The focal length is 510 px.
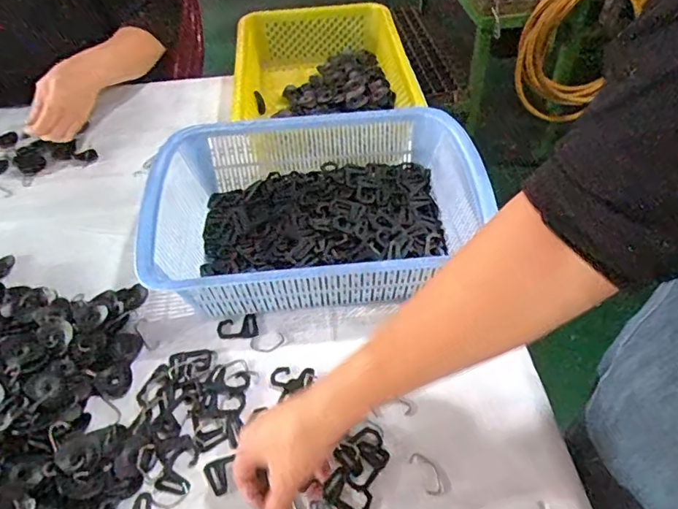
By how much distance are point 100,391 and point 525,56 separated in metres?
1.259

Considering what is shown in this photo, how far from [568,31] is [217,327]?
119.0cm

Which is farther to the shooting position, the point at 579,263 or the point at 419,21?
the point at 419,21

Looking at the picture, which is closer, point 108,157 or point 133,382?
point 133,382

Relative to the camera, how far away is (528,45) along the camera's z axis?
51.06 inches

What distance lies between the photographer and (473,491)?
1.433 ft

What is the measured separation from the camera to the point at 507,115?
1.530 metres

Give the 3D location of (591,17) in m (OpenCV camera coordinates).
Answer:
(0.624, -0.584, 1.254)

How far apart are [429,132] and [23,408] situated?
0.520m

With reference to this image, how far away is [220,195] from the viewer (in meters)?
0.675

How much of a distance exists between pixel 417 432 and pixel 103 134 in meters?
0.630

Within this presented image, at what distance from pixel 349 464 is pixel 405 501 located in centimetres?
5.5

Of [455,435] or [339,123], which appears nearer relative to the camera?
[455,435]

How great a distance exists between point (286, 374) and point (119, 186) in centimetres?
38.8

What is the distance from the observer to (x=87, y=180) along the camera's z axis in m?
0.726

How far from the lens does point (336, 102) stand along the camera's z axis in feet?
2.642

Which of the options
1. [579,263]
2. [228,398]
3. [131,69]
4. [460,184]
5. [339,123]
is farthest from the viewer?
[131,69]

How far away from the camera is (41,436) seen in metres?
0.453

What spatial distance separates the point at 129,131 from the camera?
31.51 inches

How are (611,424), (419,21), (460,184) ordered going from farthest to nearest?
1. (419,21)
2. (460,184)
3. (611,424)

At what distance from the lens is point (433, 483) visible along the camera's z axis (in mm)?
442

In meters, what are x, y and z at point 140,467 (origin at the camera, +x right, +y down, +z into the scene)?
(-0.174, 0.187, 0.456)

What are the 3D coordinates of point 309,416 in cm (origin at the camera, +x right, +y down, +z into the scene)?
(-2.0, 10.8, 34.5)
